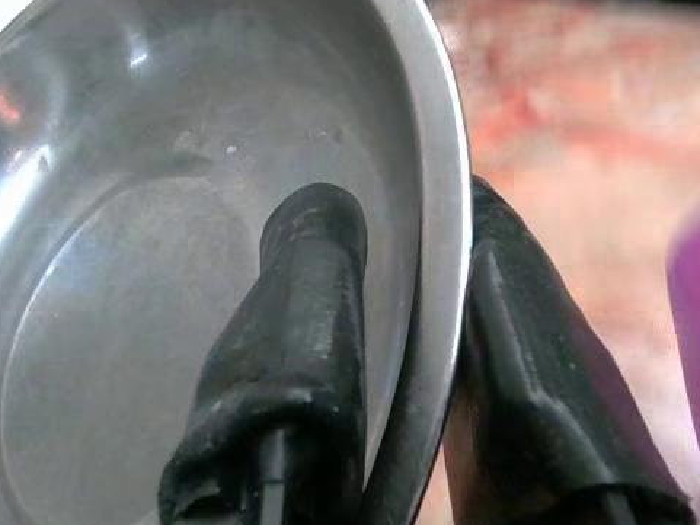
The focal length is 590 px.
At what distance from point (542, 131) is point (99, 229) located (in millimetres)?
306

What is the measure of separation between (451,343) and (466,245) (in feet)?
0.038

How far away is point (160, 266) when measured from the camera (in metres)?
0.146

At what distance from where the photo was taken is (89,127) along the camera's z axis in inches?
7.02

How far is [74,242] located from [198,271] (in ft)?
0.194

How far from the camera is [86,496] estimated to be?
0.132 m

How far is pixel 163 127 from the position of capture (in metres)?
0.163

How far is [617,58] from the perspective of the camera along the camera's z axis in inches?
17.95

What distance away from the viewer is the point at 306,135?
0.425 ft

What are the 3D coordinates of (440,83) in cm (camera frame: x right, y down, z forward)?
(1.2, -2.4, 7.8)

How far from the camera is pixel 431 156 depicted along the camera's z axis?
7.3 cm

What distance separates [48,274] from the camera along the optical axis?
17.6cm

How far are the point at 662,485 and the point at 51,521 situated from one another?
0.435 feet

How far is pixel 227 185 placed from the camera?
14.4 centimetres

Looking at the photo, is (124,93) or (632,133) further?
(632,133)

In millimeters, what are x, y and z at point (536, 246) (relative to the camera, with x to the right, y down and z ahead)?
(23, -2, 72)

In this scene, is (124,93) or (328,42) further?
(124,93)

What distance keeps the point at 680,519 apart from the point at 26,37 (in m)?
0.195

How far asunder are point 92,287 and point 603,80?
39.6 centimetres

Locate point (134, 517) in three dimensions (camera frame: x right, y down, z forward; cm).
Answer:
(-4.5, 5.4, 12.3)

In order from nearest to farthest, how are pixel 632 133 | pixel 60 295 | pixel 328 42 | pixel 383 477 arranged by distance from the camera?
pixel 383 477 < pixel 328 42 < pixel 60 295 < pixel 632 133

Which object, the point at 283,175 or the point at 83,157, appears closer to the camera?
the point at 283,175

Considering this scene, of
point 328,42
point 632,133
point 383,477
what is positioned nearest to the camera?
point 383,477
